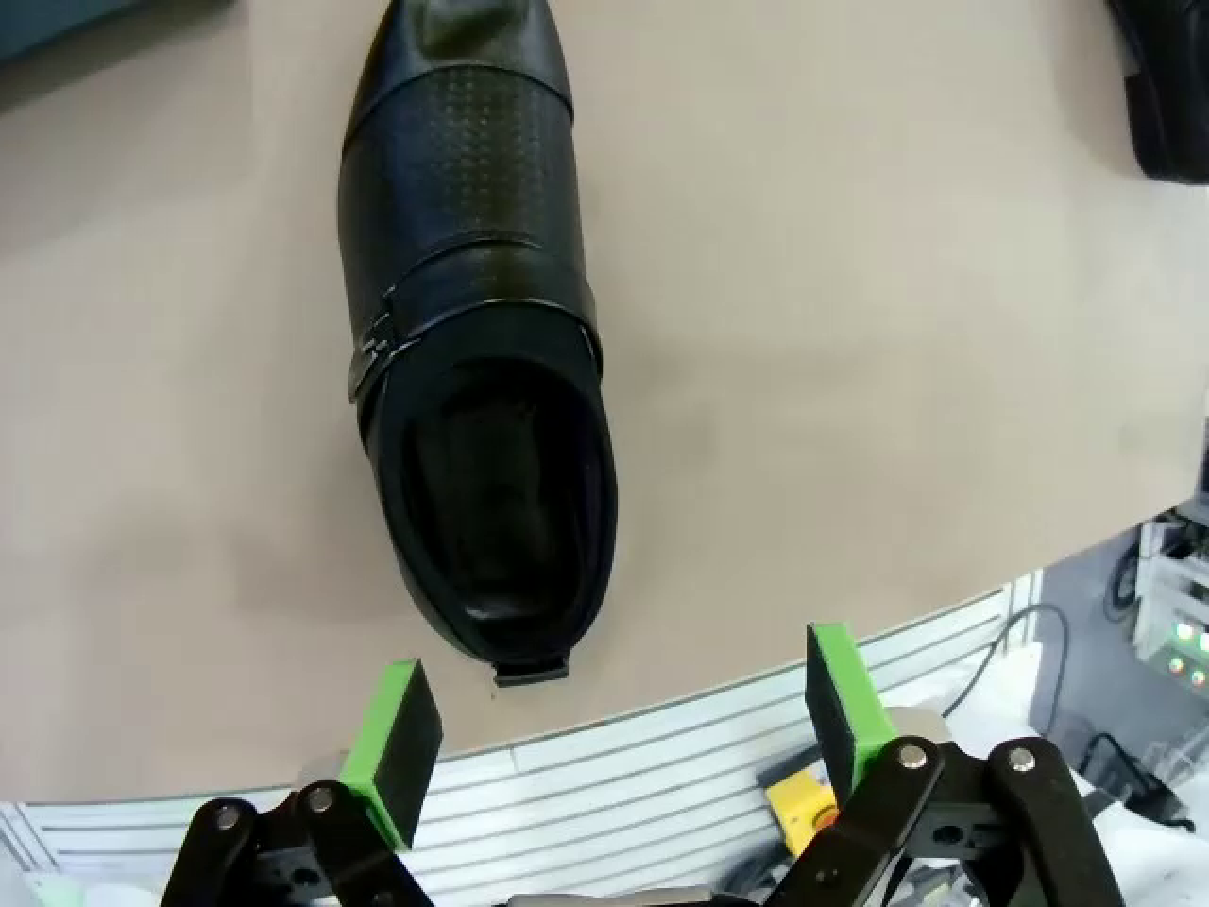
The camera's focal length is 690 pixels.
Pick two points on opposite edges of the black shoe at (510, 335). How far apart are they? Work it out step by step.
Physical size ≈ 7.1 cm
Edge pixels: (358, 353), (593, 326)
Size in pixels = √((593 - 358)² + (353 - 326)²) = 237 px
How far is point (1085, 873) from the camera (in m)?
0.062
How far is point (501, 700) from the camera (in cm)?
31.9
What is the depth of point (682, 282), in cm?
28.8
